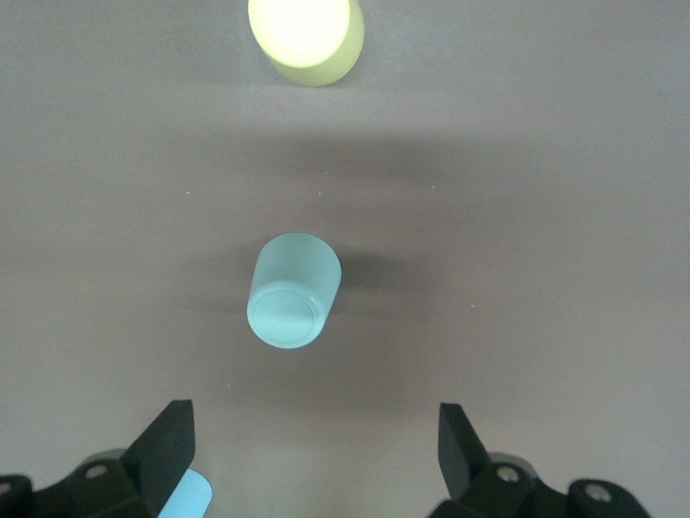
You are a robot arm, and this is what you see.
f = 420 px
The blue cup at (298,272) has a width of 6.2 cm.
A string stretched from the yellow cup at (309,38) to the blue cup at (298,272) would measure 15.4 cm.
The depth at the blue cup at (298,272) is 30.9 cm.
